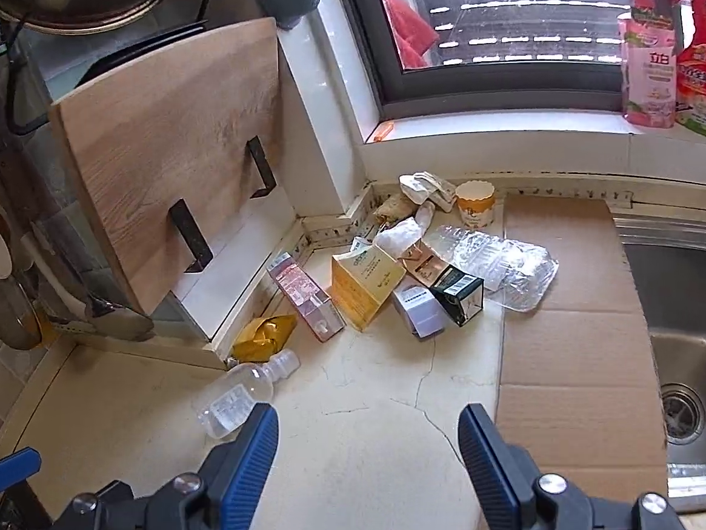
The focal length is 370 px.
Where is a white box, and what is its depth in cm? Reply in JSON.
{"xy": [416, 311], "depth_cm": 37.9}
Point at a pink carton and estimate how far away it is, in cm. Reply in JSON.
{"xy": [305, 290], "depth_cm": 42.3}
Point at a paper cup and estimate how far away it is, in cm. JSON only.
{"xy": [475, 202], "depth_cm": 47.0}
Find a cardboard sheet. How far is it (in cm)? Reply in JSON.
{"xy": [571, 351], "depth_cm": 31.6}
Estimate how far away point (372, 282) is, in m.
0.42
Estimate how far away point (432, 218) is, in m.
0.53
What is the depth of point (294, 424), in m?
0.36
